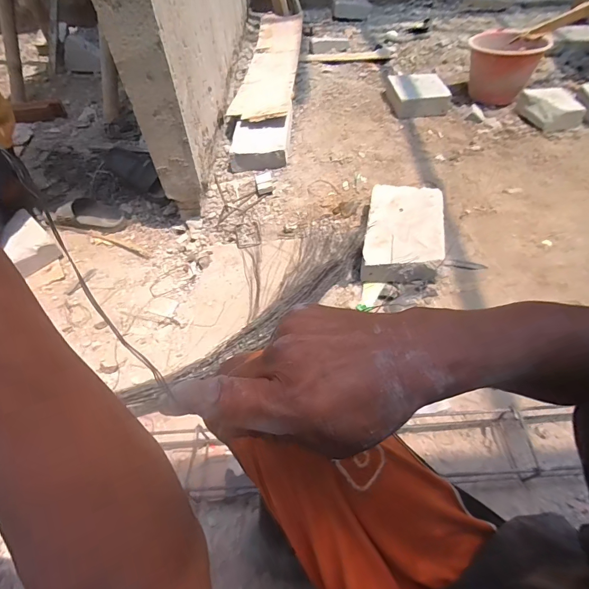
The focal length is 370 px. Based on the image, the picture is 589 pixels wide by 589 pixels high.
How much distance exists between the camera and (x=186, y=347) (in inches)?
36.21

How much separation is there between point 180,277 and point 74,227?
396mm

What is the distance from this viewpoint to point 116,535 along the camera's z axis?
20.3cm

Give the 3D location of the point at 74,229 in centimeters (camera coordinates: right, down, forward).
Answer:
(-67.4, -19.9, 114.4)

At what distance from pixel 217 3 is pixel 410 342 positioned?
1.527 meters

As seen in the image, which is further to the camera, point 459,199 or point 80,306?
point 459,199

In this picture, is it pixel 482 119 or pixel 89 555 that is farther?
pixel 482 119

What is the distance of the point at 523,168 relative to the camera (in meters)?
1.211

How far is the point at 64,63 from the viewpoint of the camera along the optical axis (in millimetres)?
1780

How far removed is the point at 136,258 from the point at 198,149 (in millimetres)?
366

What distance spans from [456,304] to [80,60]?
2.024 metres

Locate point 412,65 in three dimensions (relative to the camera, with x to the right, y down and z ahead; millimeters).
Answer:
(535, -1035, 1686)

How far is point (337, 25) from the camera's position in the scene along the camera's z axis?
2027 millimetres

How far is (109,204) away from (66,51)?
1117 millimetres

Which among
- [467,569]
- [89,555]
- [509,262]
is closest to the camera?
[89,555]

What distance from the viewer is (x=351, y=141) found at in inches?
53.75

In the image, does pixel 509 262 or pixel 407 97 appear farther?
pixel 407 97

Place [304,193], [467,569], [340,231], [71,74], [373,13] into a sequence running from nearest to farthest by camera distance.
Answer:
[467,569] → [340,231] → [304,193] → [71,74] → [373,13]

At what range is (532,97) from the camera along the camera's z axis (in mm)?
1343

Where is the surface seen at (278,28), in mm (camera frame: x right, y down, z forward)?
(-80, -1314, 1843)

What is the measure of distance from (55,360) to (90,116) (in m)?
1.689

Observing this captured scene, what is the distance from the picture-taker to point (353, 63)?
1.739 metres

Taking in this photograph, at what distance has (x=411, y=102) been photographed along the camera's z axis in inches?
53.75
